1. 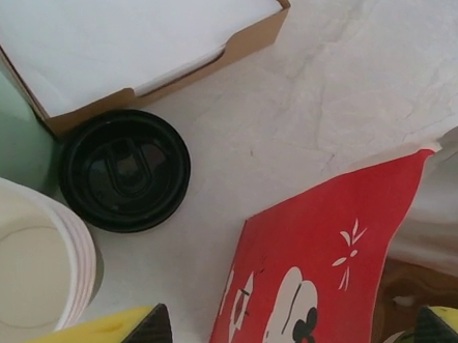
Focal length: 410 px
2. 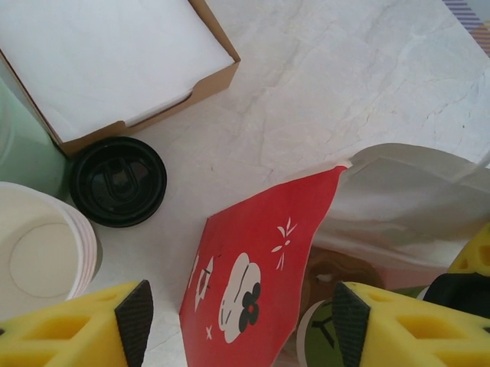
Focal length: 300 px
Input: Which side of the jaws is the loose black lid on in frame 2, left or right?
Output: left
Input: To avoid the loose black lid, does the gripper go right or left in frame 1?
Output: right
